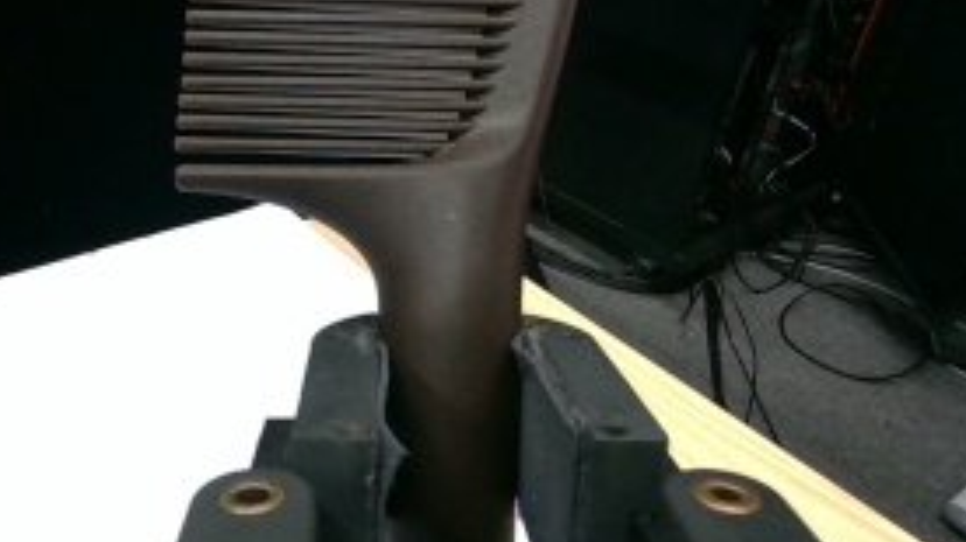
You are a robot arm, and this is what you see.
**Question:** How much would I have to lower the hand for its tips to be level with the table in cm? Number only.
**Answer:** 16.5

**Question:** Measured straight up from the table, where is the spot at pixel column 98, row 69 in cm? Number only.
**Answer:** 8.1

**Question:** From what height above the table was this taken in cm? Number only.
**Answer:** 24.0

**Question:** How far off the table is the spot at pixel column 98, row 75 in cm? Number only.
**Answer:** 7.8

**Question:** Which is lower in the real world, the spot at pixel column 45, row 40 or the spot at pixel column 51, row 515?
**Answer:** spot at pixel column 51, row 515

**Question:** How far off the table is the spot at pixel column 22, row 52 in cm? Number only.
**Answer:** 9.4

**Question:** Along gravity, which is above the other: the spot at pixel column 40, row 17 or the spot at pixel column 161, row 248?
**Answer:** spot at pixel column 40, row 17

